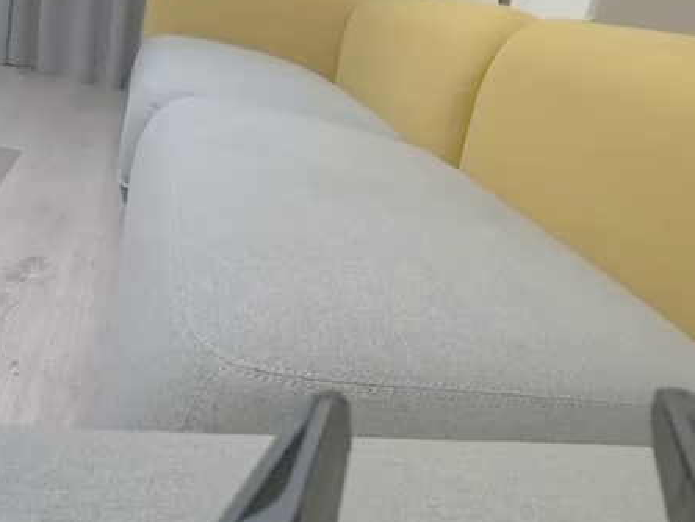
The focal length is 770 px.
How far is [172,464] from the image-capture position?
0.329 metres

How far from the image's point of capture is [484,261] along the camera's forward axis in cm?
76.3

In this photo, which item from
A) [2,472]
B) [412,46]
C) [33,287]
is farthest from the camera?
[412,46]

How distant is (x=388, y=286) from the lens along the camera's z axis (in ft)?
2.126

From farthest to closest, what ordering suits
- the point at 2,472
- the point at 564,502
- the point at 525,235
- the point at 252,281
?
the point at 525,235
the point at 252,281
the point at 564,502
the point at 2,472

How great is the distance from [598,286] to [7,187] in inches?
56.56

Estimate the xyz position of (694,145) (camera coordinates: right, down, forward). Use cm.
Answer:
(43.0, -14.8, 91.9)

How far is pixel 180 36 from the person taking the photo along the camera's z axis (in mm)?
2514

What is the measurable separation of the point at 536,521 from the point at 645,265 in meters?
0.705

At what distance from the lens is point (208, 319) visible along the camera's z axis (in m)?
0.573

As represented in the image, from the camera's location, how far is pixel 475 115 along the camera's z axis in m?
1.599

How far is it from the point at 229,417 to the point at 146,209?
44.2cm

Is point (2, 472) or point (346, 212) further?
point (346, 212)

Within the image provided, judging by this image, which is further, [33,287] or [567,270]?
[33,287]

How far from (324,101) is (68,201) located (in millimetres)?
607

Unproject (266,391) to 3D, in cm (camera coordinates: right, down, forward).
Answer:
(-5.2, 8.7, 52.1)

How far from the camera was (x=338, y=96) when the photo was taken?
2.067 metres

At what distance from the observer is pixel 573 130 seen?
1.210 metres

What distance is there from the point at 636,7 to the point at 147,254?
1312 millimetres

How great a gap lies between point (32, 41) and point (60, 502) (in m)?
3.320

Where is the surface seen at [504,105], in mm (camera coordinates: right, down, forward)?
(301, -295, 1474)

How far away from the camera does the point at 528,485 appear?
0.361 m

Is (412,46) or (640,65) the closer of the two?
(640,65)
